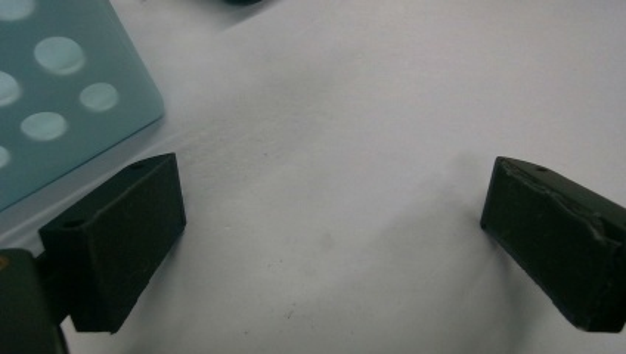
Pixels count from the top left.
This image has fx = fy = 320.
closer to camera: the spot at (x=487, y=80) or the spot at (x=231, y=202)?
The spot at (x=231, y=202)

closer to camera: the spot at (x=473, y=34) or the spot at (x=257, y=183)?
The spot at (x=257, y=183)

From this vantage point, how far off is the spot at (x=275, y=62)?
124 mm

How far off is the spot at (x=390, y=65) from whoever took this picture?
125 mm

